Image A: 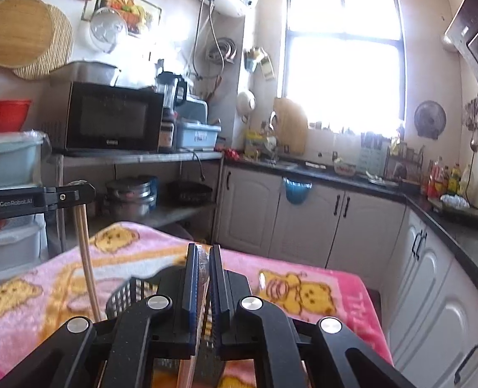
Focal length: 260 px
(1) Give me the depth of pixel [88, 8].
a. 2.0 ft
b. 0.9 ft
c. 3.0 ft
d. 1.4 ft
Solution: c
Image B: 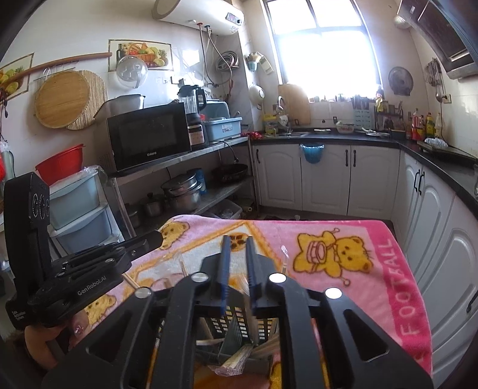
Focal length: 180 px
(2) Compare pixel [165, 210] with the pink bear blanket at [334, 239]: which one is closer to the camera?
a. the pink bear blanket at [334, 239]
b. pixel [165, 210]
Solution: a
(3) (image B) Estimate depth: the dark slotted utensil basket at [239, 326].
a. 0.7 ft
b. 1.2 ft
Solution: a
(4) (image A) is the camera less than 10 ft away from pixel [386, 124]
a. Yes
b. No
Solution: a
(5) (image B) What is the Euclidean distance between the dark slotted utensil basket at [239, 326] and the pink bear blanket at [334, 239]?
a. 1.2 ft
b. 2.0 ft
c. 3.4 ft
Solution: a
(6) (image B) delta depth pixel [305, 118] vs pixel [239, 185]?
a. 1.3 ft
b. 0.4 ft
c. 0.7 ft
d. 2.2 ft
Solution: c
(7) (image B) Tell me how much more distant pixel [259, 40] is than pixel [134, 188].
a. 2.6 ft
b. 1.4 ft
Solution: b
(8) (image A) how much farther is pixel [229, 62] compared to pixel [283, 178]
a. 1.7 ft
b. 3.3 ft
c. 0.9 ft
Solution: c
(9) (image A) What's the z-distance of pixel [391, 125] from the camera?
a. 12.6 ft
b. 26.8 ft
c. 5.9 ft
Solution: c
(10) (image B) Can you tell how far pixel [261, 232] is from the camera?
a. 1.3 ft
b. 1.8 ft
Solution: b
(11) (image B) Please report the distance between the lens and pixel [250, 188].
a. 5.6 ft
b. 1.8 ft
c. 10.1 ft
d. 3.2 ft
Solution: a
